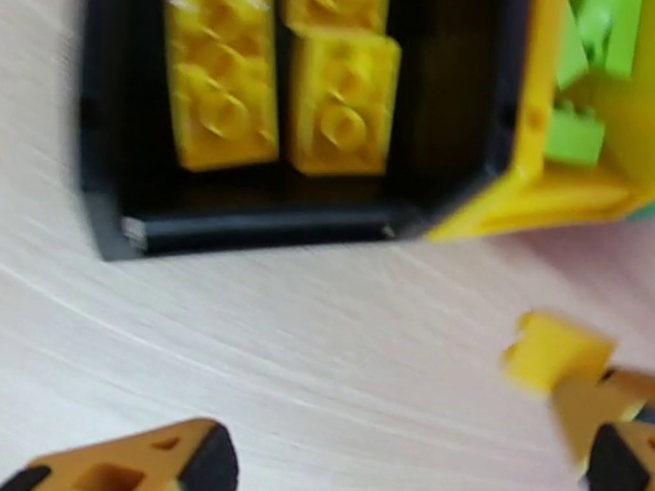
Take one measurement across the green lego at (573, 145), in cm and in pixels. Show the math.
Real size ≈ 2.3 cm
Edge pixels: (570, 164), (580, 113)
Apparent size = √((580 − 570)² + (164 − 113)²) = 52 px
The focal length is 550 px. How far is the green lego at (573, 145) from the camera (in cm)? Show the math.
Depth = focal length × real size / apparent size = 550 × 2.3 / 52 = 24.3 cm
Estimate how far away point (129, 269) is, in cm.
18.9
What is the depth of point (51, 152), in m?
0.16
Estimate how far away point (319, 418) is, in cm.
25.1
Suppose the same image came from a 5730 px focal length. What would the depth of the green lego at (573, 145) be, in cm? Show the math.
Depth = focal length × real size / apparent size = 5730 × 2.3 / 52 = 253.4 cm
